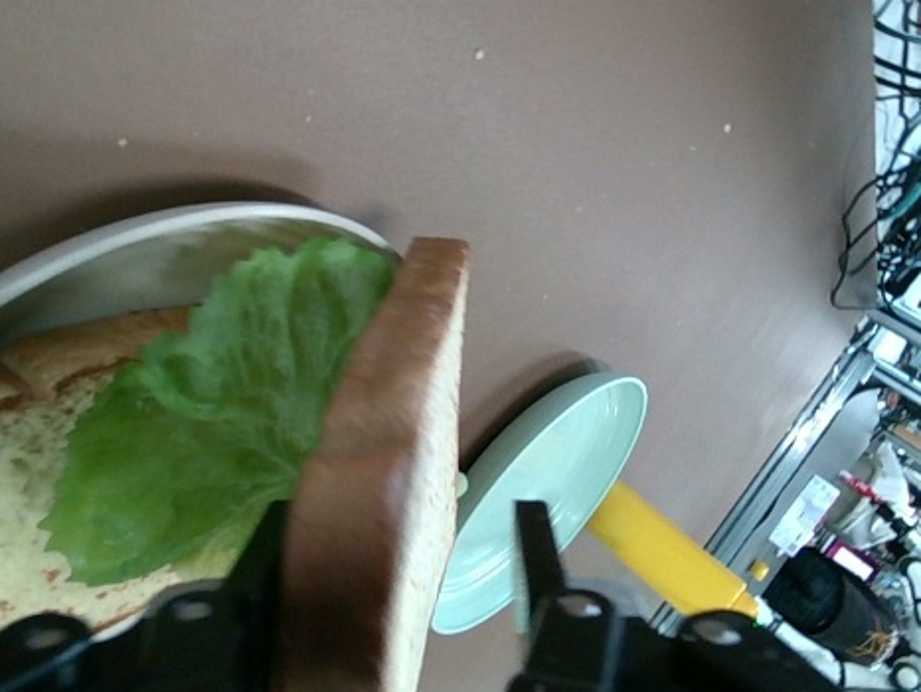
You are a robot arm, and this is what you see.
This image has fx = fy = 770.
Does the extended centerline of the gripper come within 2.4 centimeters of the lettuce at x=198, y=435? Write 1 for yes and 0 for no.
Answer:
0
Do you know how far the fingertips are from the bread slice at x=368, y=538? No need to be exact.
Answer:
about 5 centimeters
